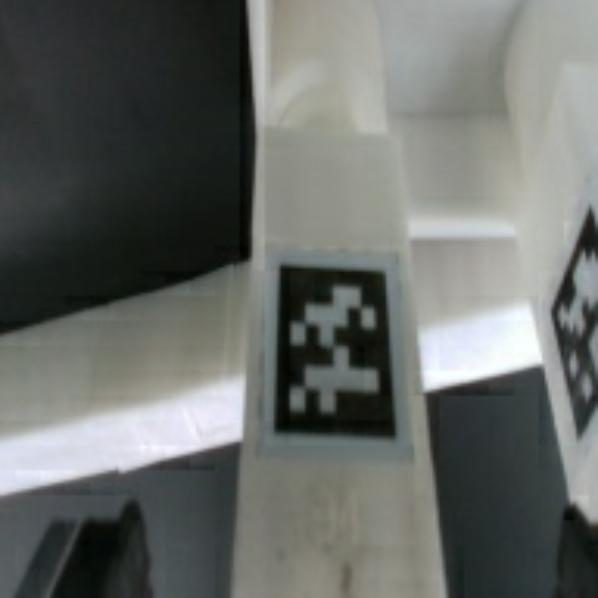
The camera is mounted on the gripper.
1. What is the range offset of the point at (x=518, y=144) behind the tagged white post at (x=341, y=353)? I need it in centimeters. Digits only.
5.0
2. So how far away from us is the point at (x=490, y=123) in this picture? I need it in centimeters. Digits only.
15.1
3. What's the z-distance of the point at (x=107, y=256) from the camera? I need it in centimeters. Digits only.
18.2
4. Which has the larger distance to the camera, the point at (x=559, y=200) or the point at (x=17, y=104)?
point at (x=17, y=104)
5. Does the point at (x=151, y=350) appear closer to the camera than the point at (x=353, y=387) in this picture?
nope
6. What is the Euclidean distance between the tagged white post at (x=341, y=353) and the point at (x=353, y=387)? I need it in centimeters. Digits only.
0.4
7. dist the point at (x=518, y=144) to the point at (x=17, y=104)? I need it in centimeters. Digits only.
14.8
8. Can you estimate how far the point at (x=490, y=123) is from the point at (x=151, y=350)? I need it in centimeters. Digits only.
12.2
